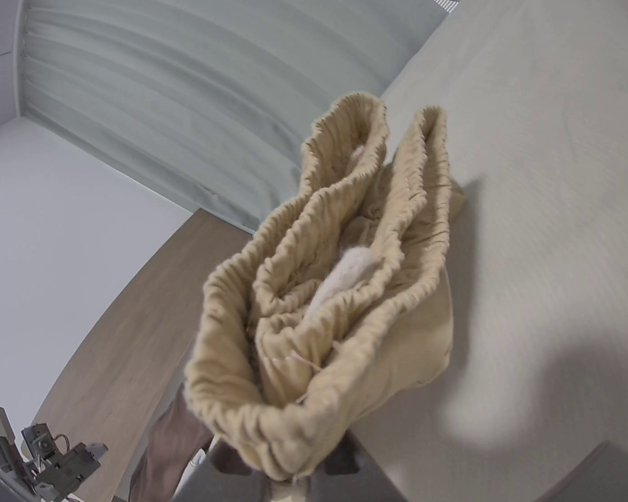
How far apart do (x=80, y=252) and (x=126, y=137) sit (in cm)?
73.2

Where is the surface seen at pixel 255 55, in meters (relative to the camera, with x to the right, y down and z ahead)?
(-0.215, -0.807, 0.770)

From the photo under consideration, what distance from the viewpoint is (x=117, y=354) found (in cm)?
64.9

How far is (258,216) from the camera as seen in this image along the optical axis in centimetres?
129.6

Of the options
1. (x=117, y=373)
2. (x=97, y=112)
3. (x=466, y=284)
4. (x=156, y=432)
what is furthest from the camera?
(x=97, y=112)

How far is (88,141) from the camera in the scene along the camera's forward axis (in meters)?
1.026

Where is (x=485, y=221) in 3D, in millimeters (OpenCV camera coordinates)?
(95, -17, 115)

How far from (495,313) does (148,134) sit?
154.5cm

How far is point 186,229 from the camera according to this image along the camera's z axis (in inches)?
45.93

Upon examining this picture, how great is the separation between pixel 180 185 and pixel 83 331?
0.942m

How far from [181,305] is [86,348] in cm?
44.4

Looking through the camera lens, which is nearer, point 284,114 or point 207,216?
point 284,114

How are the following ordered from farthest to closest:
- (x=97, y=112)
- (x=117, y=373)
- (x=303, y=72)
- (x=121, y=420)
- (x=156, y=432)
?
(x=97, y=112), (x=303, y=72), (x=117, y=373), (x=121, y=420), (x=156, y=432)

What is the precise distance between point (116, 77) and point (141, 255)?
1.019m

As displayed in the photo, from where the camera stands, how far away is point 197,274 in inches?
41.20

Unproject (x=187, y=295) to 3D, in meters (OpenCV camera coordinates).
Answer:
(-0.580, 0.202, 0.959)

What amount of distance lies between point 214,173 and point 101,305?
0.881m

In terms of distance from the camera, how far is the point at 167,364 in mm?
735

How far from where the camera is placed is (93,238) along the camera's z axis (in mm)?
877

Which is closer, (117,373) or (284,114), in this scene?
(117,373)

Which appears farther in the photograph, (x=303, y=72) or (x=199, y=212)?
(x=199, y=212)

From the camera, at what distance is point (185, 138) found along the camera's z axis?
3.440 ft

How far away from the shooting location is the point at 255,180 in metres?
1.162
